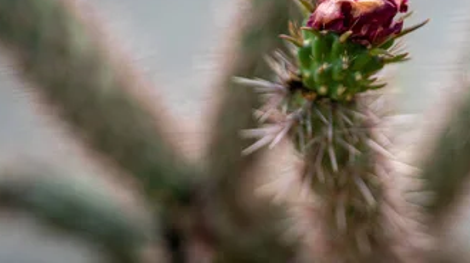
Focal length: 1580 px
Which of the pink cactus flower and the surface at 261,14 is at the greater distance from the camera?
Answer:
The surface at 261,14.
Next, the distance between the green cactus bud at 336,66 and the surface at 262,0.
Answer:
About 12.6 centimetres.
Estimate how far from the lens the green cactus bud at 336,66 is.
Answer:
About 36.5 centimetres.
